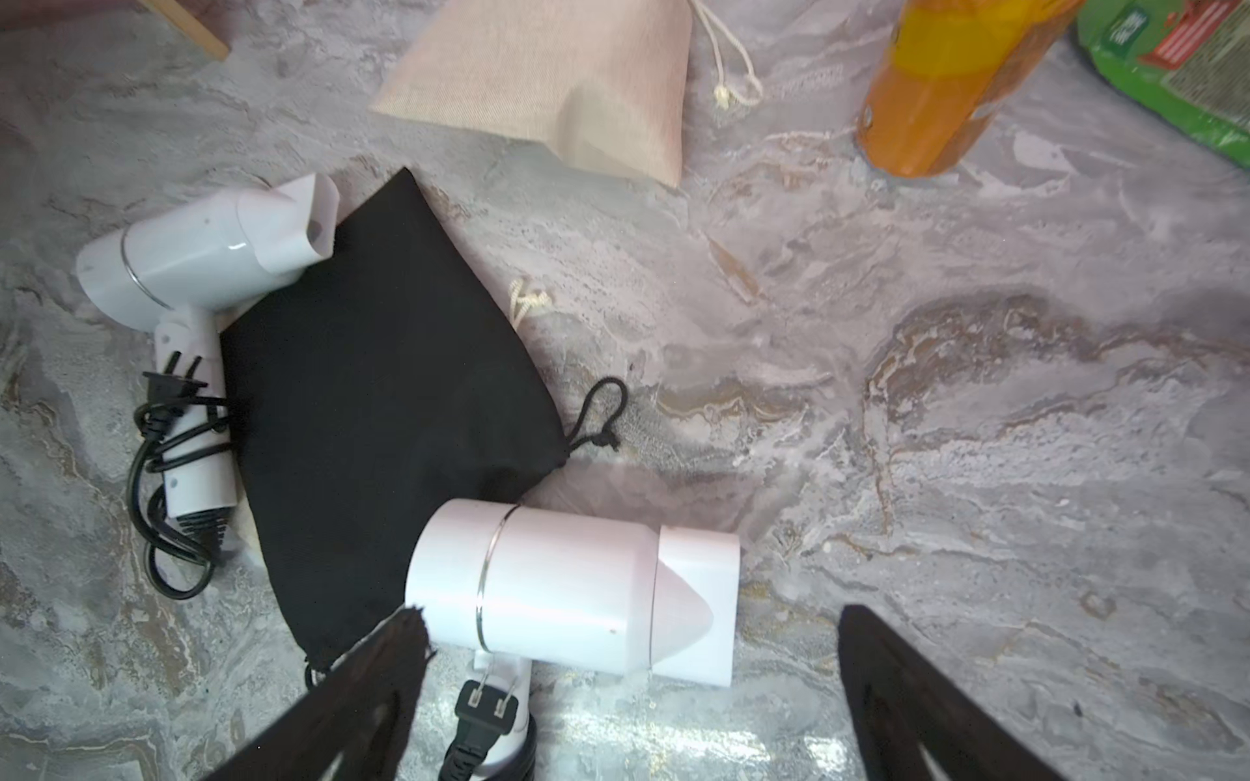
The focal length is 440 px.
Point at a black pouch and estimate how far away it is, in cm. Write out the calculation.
Location: (392, 408)
Endpoints: (254, 515), (495, 305)
Apparent span = sqrt((495 - 254)^2 + (515 - 305)^2) = 320 px
Actual span ≈ 20.5 cm
Depth = focal length * actual span / apparent span = 440 * 20.5 / 320 = 28.2 cm
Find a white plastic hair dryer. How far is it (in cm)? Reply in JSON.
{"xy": [193, 261], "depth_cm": 28.3}
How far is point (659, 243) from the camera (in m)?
0.293
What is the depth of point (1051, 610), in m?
0.219
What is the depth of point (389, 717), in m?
0.083
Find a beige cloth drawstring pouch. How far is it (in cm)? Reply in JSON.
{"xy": [566, 74], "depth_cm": 25.0}
